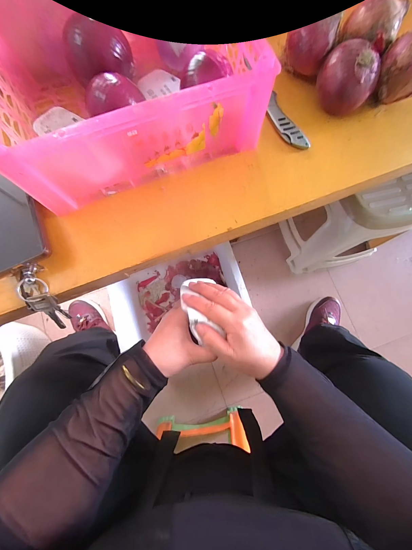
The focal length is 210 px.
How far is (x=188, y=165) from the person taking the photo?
0.980ft

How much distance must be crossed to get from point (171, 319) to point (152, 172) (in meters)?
0.201

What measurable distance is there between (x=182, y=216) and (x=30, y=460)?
314 millimetres

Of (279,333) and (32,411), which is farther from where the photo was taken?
(279,333)

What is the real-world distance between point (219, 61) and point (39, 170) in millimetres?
228

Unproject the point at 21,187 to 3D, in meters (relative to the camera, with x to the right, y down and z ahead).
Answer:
(-0.194, -0.092, 0.225)

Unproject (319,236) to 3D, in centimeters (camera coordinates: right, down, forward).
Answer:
(31.3, -10.5, 59.0)

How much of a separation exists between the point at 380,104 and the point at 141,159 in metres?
0.358

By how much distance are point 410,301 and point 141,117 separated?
1098 mm

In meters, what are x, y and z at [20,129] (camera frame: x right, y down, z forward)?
(-0.222, -0.174, 0.257)

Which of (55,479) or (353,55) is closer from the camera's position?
(55,479)

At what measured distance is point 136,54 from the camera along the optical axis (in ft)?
1.050

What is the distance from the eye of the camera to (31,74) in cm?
30.0

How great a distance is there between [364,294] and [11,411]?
95.3 centimetres

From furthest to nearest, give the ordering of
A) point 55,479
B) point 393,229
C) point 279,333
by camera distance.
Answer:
1. point 279,333
2. point 393,229
3. point 55,479

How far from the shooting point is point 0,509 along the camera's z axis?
19.1 cm

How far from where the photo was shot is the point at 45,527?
0.196 meters

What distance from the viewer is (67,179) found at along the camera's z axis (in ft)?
0.808

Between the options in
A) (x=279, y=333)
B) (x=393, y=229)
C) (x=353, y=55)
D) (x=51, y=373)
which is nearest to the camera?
(x=353, y=55)

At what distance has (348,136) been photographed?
0.310 meters

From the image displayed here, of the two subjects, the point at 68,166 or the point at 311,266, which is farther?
the point at 311,266

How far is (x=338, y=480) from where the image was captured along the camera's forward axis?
225 mm

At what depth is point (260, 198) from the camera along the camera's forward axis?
0.298 meters
